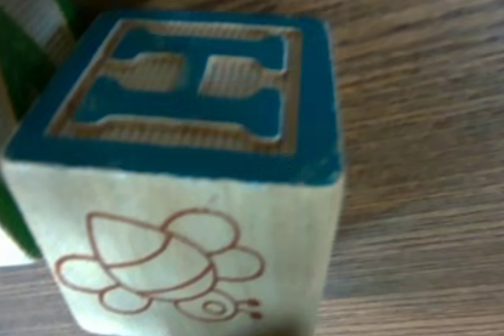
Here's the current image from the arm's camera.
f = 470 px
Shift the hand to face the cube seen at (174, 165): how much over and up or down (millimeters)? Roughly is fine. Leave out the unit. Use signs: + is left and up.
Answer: [6, 52]
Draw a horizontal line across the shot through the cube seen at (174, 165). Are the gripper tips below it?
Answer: yes
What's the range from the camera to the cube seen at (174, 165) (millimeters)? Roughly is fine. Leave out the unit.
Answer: 40
